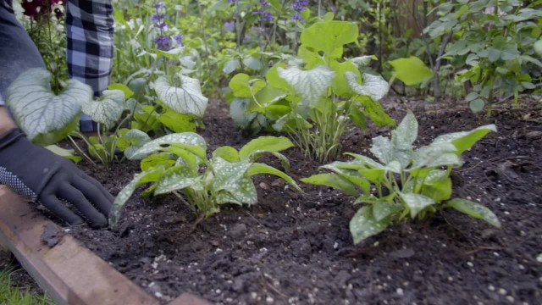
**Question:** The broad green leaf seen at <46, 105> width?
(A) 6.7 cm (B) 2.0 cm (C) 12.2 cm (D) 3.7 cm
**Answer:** (C)

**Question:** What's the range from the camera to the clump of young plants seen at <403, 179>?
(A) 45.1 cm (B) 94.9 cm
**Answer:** (B)

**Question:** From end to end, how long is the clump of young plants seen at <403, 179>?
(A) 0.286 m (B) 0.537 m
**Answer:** (A)

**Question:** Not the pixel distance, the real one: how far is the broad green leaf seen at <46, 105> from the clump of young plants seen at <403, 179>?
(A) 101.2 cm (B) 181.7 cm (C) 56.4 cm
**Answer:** (C)

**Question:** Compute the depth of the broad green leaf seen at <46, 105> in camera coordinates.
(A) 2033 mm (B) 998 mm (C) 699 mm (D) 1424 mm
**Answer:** (B)

